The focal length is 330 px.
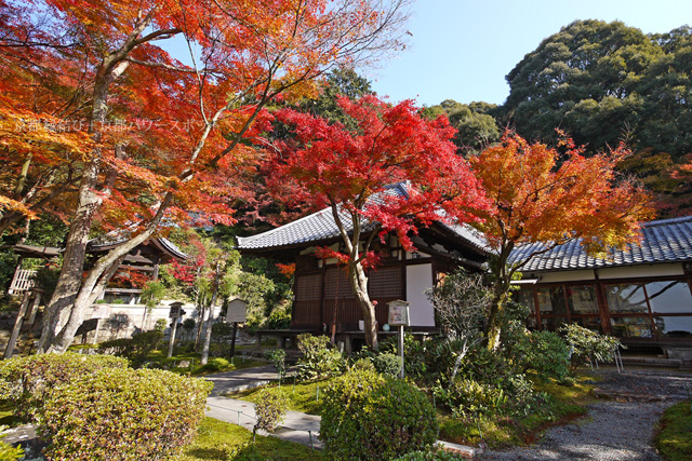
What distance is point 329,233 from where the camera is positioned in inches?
437

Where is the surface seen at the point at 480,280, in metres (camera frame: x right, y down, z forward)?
(3.36, 1.24, 8.15)

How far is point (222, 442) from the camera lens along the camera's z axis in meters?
4.64

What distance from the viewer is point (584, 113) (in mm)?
26422

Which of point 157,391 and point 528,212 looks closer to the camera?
point 157,391

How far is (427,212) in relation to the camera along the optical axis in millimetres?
7703

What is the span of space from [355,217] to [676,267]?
1181 centimetres

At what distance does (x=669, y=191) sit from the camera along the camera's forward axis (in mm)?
20594

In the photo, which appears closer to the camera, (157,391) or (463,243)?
(157,391)

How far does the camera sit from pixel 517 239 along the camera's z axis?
871 cm

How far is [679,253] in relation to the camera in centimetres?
1127

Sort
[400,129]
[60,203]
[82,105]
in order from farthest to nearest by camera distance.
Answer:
[60,203] > [82,105] > [400,129]

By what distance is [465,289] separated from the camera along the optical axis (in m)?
7.74

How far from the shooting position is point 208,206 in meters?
8.83

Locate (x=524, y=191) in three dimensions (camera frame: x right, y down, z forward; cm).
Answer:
(461, -100, 841)

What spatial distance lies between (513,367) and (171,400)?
22.2 feet

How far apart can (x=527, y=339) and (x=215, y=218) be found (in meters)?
8.89

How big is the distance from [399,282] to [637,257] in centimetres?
882

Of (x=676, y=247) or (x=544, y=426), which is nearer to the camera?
(x=544, y=426)

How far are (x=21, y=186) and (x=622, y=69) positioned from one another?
131ft

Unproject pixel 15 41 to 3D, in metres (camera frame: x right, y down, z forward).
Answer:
(-8.24, -4.72, 8.13)

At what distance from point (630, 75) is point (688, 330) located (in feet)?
83.4

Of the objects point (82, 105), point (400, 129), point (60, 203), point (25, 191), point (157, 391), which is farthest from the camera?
point (60, 203)
